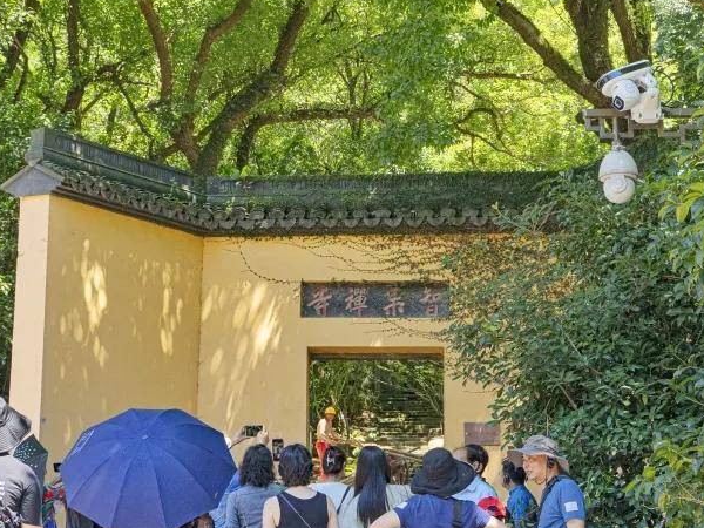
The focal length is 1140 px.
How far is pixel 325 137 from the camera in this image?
19011mm

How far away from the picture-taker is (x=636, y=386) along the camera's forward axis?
695 cm

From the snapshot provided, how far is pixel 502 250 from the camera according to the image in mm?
11058

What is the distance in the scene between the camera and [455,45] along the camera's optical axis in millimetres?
11337

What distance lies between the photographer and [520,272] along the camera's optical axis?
8342 mm

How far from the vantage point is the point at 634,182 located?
272 inches

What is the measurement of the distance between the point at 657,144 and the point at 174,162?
10.3 m

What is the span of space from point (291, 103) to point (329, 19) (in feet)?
4.80

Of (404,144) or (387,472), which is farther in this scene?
(404,144)

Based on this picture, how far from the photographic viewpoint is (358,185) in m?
12.5

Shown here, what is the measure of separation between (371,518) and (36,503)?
5.83 ft

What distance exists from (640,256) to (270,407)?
6024 millimetres

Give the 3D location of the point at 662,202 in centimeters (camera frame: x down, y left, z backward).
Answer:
(-39, -197, -731)

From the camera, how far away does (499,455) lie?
1192cm

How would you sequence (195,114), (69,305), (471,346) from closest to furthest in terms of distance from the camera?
1. (471,346)
2. (69,305)
3. (195,114)

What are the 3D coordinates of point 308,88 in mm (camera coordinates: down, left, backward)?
(-2710, 682, -17688)

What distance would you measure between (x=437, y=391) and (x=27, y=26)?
8046 millimetres

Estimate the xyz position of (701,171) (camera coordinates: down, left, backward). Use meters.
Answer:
(-0.36, -1.38, -4.56)

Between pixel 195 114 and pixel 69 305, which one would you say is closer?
pixel 69 305

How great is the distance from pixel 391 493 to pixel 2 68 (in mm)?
11712

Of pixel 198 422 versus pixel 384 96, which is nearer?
pixel 198 422

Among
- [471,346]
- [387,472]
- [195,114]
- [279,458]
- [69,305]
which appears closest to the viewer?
[279,458]

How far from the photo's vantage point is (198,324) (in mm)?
12797
